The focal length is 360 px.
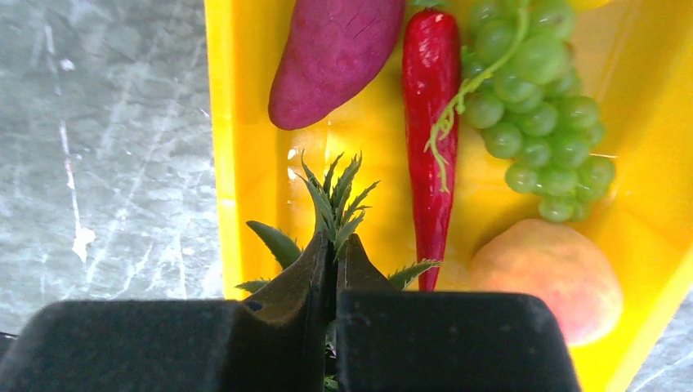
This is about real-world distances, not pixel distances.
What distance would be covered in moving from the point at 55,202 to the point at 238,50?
21.2cm

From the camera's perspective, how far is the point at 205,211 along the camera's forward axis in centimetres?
25.3

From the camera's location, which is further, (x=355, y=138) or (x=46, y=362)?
(x=355, y=138)

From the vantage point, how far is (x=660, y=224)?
0.189m

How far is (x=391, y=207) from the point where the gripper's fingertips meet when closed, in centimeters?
9.7

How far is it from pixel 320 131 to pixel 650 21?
18.7cm

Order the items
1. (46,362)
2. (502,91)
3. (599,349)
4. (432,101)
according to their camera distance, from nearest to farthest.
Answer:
(46,362) → (502,91) → (432,101) → (599,349)

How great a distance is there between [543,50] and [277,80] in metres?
0.120

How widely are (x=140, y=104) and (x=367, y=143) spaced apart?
0.146 metres

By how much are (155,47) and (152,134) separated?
2.15 inches

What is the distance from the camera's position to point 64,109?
0.744 feet

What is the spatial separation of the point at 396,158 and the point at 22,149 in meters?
0.255

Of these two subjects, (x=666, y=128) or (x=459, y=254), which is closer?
(x=666, y=128)

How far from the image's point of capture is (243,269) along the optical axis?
0.194 m

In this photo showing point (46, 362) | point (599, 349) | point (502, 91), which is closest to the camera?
point (46, 362)

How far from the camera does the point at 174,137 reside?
231 millimetres

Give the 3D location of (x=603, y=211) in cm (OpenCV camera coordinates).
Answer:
(16.3, 1.1, 22.8)

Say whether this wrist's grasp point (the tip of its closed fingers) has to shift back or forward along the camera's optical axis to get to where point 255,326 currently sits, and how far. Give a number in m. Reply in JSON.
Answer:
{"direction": "back", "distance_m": 0.109}

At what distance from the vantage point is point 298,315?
0.208 feet

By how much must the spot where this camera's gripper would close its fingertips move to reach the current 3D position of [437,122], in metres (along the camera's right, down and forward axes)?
(0.050, -0.056, 0.037)

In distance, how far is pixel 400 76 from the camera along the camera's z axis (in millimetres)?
204

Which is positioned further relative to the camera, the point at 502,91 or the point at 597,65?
the point at 597,65

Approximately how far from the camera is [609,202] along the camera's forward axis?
8.84 inches

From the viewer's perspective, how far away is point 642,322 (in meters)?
0.195

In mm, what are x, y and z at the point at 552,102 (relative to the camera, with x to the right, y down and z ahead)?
(101, -47, 178)

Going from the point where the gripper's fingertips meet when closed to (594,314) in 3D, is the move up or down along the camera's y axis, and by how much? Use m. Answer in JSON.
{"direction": "down", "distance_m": 0.044}

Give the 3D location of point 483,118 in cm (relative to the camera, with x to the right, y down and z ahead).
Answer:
(6.3, -3.7, 17.2)
